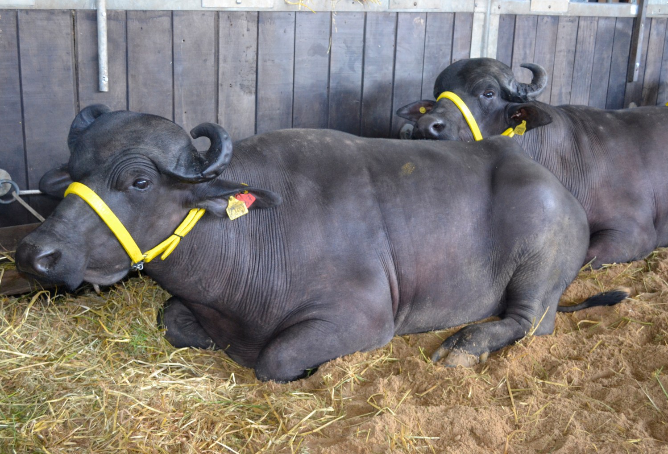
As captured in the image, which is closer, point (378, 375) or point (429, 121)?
point (378, 375)

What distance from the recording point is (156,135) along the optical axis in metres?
3.63

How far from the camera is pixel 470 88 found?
593cm

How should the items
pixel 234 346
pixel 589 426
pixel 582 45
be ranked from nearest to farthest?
pixel 589 426
pixel 234 346
pixel 582 45

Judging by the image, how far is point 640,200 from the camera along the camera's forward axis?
19.6 feet

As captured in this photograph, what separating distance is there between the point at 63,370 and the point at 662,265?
4518 millimetres

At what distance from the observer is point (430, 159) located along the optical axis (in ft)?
15.2

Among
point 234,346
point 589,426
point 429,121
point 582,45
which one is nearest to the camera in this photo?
point 589,426

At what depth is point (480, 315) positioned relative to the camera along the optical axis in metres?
4.72

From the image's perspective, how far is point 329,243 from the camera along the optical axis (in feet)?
13.6

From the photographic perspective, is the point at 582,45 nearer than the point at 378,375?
No

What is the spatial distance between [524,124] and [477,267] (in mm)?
1761

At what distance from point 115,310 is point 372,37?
3.39 meters

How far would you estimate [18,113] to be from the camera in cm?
480

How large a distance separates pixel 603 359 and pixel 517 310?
2.12 ft

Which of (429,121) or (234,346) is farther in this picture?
(429,121)

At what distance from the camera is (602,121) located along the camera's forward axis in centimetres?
625

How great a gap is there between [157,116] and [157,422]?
5.28 feet

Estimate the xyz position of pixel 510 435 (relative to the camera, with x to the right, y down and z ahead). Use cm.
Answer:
(87, 102, 339)

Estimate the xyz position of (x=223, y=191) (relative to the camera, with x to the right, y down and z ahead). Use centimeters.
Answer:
(-60, -19, 373)

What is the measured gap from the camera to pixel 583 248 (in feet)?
16.1

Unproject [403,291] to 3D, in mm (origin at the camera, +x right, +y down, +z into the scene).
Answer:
(448, 415, 4449)

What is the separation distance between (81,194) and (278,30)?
291cm
